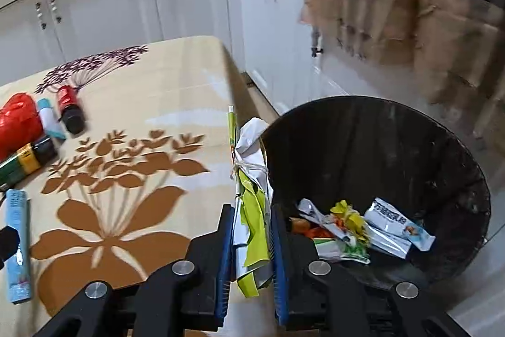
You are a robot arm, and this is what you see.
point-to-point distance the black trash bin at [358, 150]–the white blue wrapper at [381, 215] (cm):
9.6
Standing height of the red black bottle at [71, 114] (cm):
2.1
